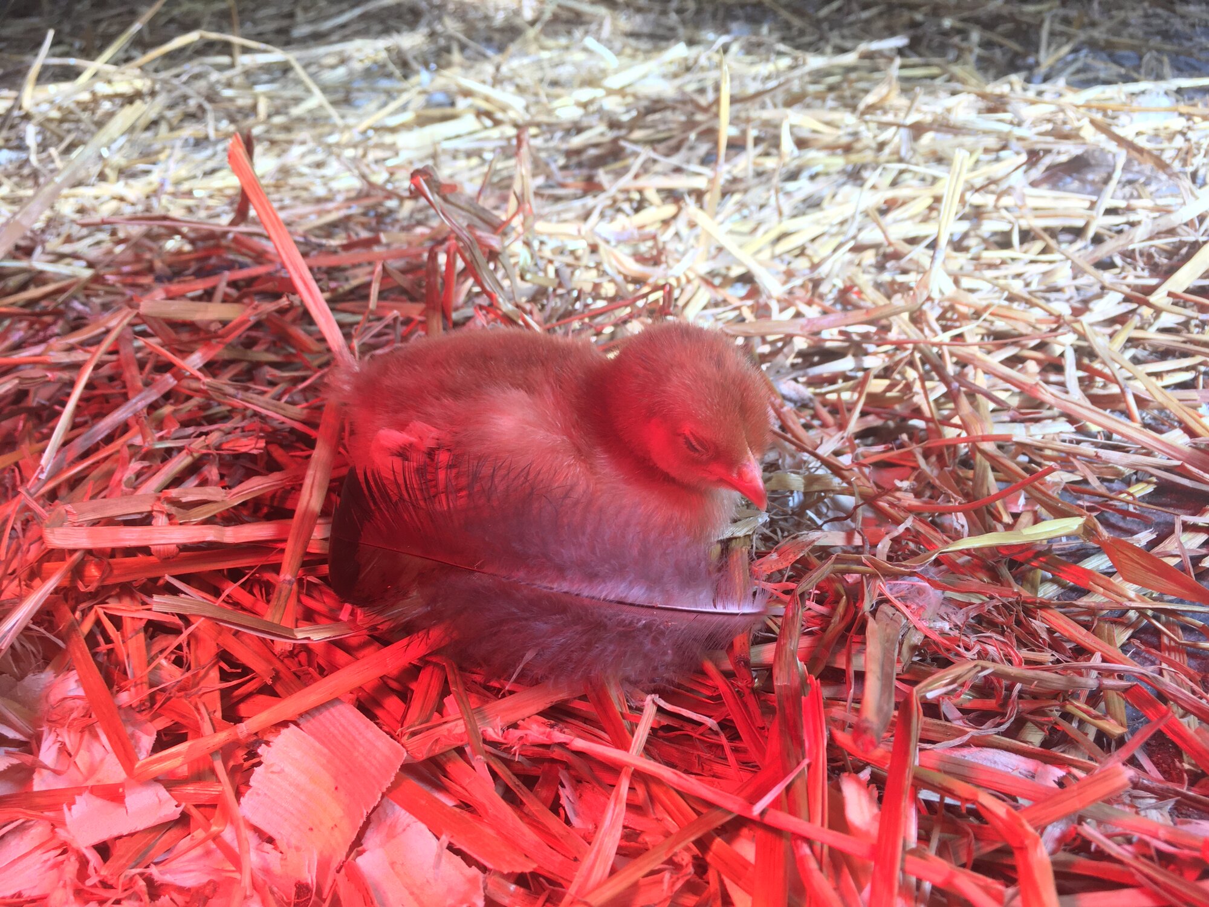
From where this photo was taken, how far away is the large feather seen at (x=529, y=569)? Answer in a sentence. The large feather seen at (x=529, y=569) has a depth from the camera of 16.5 centimeters.
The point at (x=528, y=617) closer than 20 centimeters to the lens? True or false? True
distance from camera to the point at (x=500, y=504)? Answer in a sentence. Relative to the camera, the point at (x=500, y=504) sits at a depth of 16.4 centimeters.
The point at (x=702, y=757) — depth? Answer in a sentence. The camera sees the point at (x=702, y=757) at a depth of 16.2 centimeters.
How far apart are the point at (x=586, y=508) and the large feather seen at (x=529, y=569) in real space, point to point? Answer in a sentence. The estimated distance from the large feather seen at (x=529, y=569) to the point at (x=586, y=508) is 1.6 centimeters.
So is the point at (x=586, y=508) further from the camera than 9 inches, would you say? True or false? False
